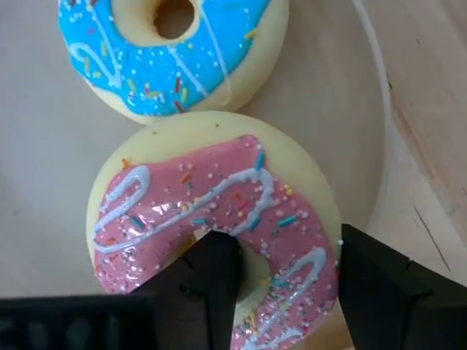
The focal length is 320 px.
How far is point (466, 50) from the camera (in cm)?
14.3
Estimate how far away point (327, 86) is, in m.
0.13
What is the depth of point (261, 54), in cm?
10.6
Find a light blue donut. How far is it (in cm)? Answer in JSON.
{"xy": [174, 49], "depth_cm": 10.6}
